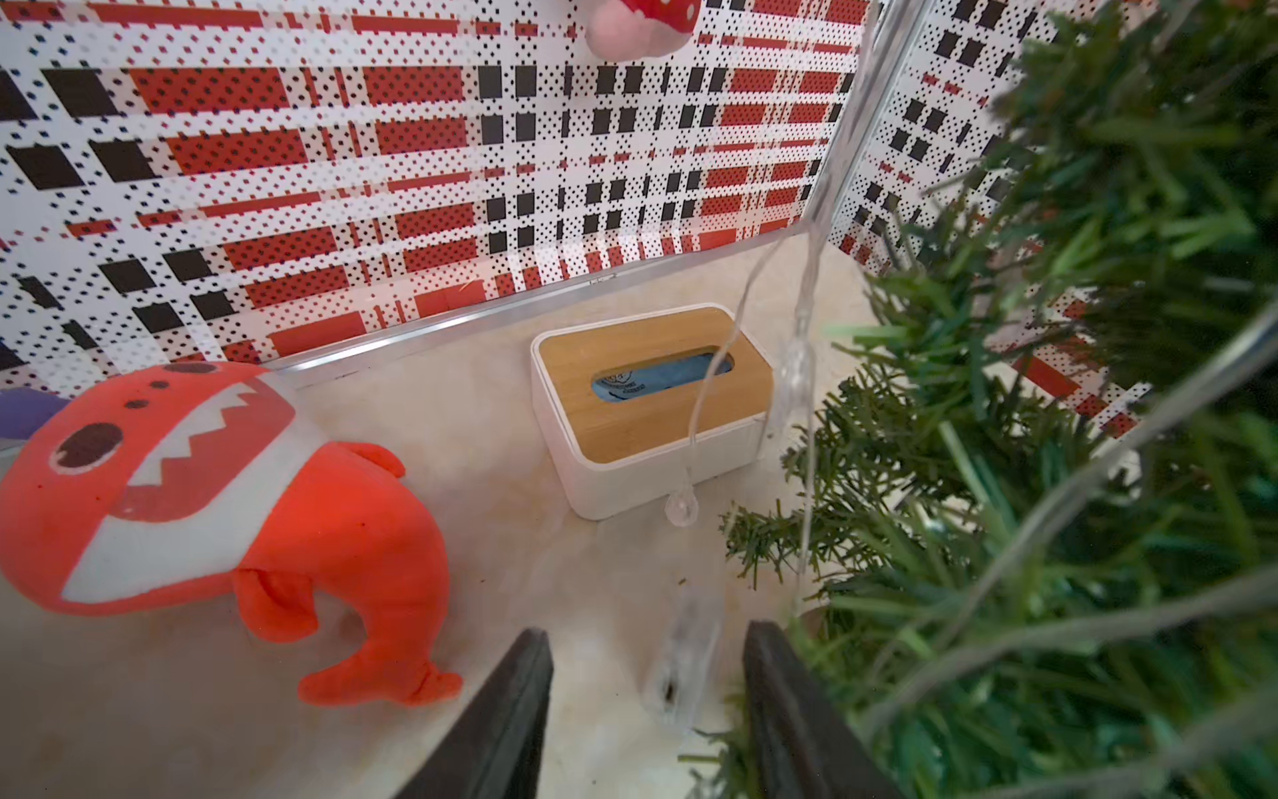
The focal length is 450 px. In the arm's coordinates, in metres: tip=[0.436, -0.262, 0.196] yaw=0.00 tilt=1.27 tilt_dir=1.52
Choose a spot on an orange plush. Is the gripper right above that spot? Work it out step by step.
Orange plush: at (208, 484)
Going straight down, the gripper lands at: (587, 784)
Error right in the picture ≈ -0.182 m
Error up in the picture ≈ 0.084 m
Picture right, in the arm's axes = (cos(yaw), sin(yaw)) = (cos(0.00), sin(0.00)) = (1.000, 0.000)
Picture up, in the arm's axes = (-sin(yaw), cos(yaw)) = (0.000, 1.000)
Move = error right · picture right + error up · picture up = -0.182 · (1.000, 0.000) + 0.084 · (0.000, 1.000) = (-0.182, 0.084) m
New position = tip + move = (0.436, -0.262) + (-0.182, 0.084) = (0.254, -0.178) m
Distance to move = √((-0.182)² + 0.084²) = 0.200 m
Lined up (within 0.02 m)? 0.200 ≥ 0.02, so no
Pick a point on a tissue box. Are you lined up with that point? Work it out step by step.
Tissue box: at (650, 387)
Going straight down, the gripper lands at: (587, 784)
Error right in the picture ≈ 0.023 m
Error up in the picture ≈ 0.202 m
Picture right, in the arm's axes = (cos(yaw), sin(yaw)) = (cos(0.00), sin(0.00)) = (1.000, 0.000)
Picture up, in the arm's axes = (-sin(yaw), cos(yaw)) = (0.000, 1.000)
Move = error right · picture right + error up · picture up = 0.023 · (1.000, 0.000) + 0.202 · (0.000, 1.000) = (0.023, 0.202) m
New position = tip + move = (0.436, -0.262) + (0.023, 0.202) = (0.459, -0.060) m
Distance to move = √(0.023² + 0.202²) = 0.203 m
Lined up (within 0.02 m)? 0.203 ≥ 0.02, so no
